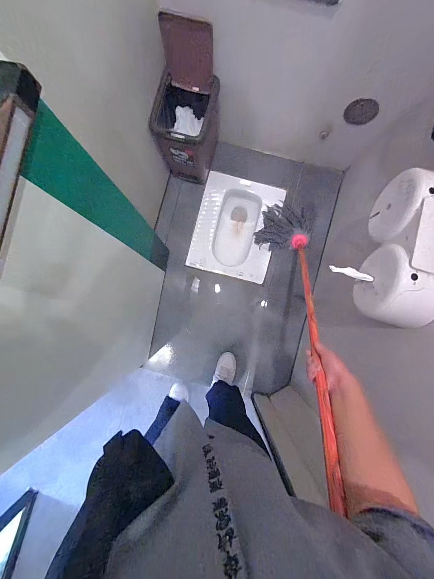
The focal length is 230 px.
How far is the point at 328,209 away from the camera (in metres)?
1.127

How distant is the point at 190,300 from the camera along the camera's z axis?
3.975 ft

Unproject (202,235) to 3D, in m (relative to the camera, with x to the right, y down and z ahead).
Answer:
(-0.074, -0.273, 1.183)

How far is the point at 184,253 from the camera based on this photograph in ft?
3.964

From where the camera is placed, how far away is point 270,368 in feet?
3.778

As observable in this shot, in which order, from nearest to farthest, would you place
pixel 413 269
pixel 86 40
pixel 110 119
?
pixel 413 269, pixel 86 40, pixel 110 119

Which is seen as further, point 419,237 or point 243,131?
point 243,131

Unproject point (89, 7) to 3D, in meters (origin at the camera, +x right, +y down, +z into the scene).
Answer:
(-0.301, -0.664, 0.550)

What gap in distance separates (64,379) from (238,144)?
1.206 m

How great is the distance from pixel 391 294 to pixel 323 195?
0.777 metres

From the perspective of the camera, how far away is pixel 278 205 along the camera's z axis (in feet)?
3.851

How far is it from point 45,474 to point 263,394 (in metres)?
1.208

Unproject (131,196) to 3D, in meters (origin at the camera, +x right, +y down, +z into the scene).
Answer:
(-0.340, -0.372, 0.929)

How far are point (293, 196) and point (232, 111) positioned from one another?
18.99 inches

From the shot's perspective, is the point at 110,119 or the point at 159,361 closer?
the point at 110,119

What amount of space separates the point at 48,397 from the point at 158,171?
0.942 metres

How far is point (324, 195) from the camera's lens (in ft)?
3.641

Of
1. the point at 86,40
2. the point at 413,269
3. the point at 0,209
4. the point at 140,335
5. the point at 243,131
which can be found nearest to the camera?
the point at 0,209

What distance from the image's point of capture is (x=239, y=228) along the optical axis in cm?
125.3

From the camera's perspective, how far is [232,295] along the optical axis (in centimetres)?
120.6

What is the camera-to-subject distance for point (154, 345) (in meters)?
1.156

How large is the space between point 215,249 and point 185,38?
30.20 inches
